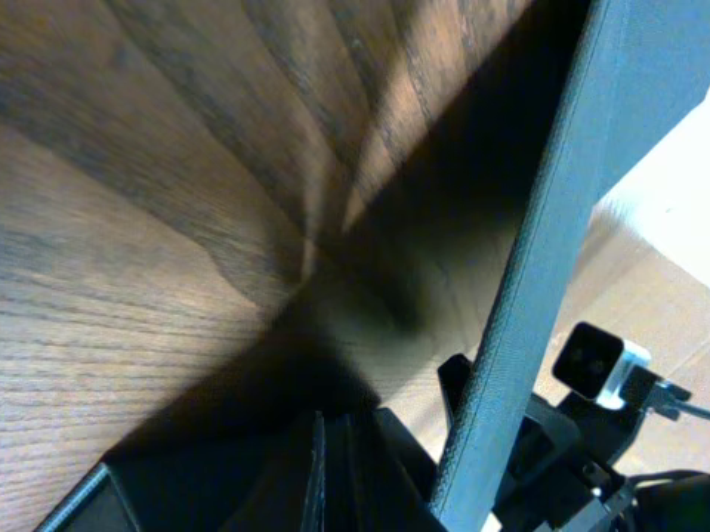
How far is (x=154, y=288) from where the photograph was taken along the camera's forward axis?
0.272 feet

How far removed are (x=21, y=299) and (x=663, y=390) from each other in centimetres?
32.5

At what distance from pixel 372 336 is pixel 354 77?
4.72 inches

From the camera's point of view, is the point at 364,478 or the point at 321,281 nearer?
the point at 364,478

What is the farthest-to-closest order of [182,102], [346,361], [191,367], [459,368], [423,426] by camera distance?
[423,426] → [459,368] → [346,361] → [191,367] → [182,102]

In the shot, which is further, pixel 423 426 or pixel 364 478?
pixel 423 426

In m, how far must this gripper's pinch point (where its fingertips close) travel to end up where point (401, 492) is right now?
0.04

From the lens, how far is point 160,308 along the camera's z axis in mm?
88

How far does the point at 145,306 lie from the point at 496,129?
9.5 cm

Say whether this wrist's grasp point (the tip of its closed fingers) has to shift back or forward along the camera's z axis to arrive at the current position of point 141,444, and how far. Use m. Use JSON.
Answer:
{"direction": "forward", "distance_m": 0.027}

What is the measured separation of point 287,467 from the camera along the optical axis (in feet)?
0.22

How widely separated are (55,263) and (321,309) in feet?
0.26

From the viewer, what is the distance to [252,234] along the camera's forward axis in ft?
0.30

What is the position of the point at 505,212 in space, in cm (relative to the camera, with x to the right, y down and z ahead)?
(5.5, -2.0, 18.0)

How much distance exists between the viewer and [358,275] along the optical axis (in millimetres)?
136

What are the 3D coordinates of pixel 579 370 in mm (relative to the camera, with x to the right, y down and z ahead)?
(140, 65, 303)

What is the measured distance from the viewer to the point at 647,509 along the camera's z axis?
29.1cm

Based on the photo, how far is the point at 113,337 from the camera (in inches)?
3.34

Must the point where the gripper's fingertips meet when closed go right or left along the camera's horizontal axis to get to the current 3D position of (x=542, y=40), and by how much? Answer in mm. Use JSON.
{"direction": "right", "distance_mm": 46}

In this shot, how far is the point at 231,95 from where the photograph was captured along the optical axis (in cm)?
6.5

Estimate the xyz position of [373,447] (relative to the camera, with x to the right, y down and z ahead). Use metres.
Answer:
(0.003, 0.028, 0.074)

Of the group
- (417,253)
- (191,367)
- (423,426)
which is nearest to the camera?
(191,367)

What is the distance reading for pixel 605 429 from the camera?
28.9 centimetres

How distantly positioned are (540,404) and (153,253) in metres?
0.25

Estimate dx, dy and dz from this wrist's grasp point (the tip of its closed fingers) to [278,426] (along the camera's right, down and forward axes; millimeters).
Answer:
(-26, 29, 92)

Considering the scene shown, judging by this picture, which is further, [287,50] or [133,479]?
[133,479]

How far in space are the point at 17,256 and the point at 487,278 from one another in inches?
8.16
